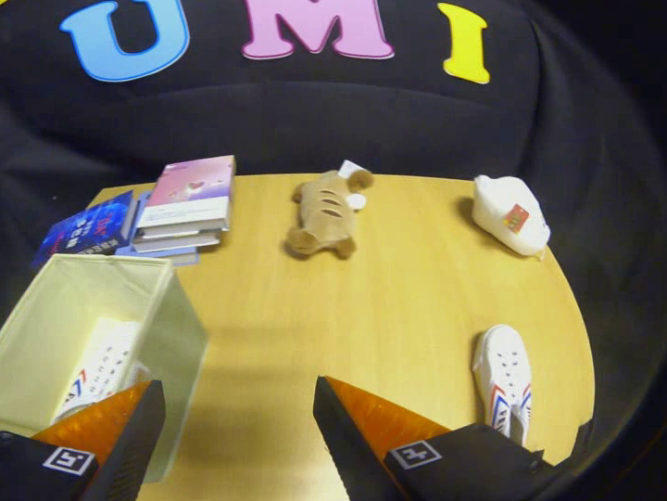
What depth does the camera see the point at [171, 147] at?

I'd say 26.9 inches.

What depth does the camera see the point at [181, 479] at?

I'd say 8.8 inches.

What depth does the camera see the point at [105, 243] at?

I'd say 18.1 inches.

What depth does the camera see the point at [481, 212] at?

I'd say 22.9 inches.

